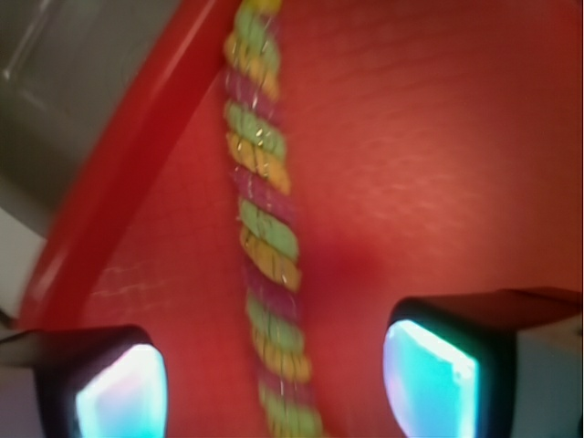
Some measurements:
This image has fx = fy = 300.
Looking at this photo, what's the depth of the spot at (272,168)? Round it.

4 in

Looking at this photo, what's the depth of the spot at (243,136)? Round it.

4 in

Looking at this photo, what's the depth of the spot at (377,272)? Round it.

4 in

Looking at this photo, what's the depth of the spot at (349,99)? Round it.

4 in

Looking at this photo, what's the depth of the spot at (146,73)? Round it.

3 in

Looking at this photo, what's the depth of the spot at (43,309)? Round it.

4 in

